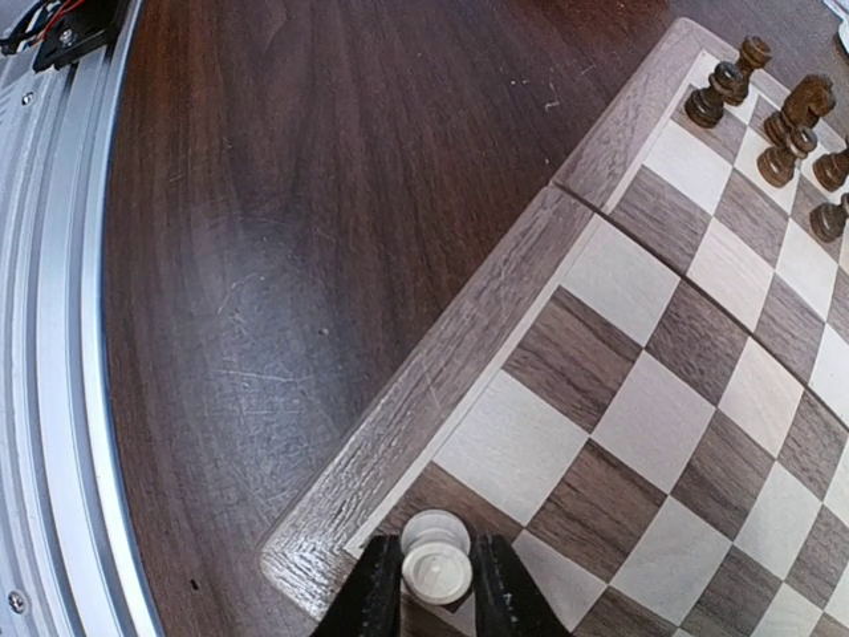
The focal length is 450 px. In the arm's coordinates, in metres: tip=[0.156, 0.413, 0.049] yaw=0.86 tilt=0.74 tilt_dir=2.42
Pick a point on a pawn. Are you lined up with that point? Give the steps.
Pawn: at (706, 102)
Spot straight below the gripper: (438, 555)
Gap right in the image ≈ 0.105 m
Gap up in the image ≈ 0.140 m
Image right, in the arm's axes = (cos(yaw), sin(yaw)) = (cos(0.86), sin(0.86)) = (0.652, 0.758)
Image up, in the arm's axes = (-sin(yaw), cos(yaw)) = (-0.758, 0.652)
Move = gap right · image right + gap up · image up = 0.105 · (0.652, 0.758) + 0.140 · (-0.758, 0.652) = (-0.038, 0.171) m
New position = tip + move = (0.156, 0.413) + (-0.038, 0.171) = (0.118, 0.584) m
Length of the move = √((-0.038)² + 0.171²) = 0.175 m
Lined up (within 0.02 m)? 0.175 ≥ 0.02, so no
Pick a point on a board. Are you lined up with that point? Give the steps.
Board: at (624, 404)
Spot straight below the gripper: (438, 555)
Gap right in the image ≈ 0.052 m
Gap up in the image ≈ 0.034 m
Image right, in the arm's axes = (cos(yaw), sin(yaw)) = (cos(0.86), sin(0.86)) = (0.652, 0.758)
Image up, in the arm's axes = (-sin(yaw), cos(yaw)) = (-0.758, 0.652)
Move = gap right · image right + gap up · image up = 0.052 · (0.652, 0.758) + 0.034 · (-0.758, 0.652) = (0.008, 0.062) m
New position = tip + move = (0.156, 0.413) + (0.008, 0.062) = (0.164, 0.475) m
Length of the move = √(0.008² + 0.062²) = 0.063 m
Lined up (within 0.02 m)? 0.063 ≥ 0.02, so no
